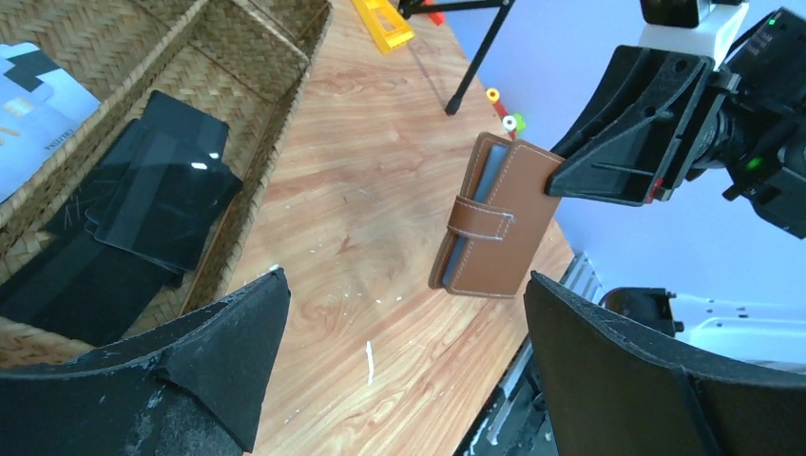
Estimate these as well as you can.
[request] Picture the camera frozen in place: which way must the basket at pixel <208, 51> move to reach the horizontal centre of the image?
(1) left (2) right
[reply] (2)
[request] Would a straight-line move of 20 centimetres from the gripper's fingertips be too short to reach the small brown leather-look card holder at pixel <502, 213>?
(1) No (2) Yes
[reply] (1)
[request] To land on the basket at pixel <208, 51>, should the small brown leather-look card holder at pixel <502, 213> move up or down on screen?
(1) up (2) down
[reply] (1)
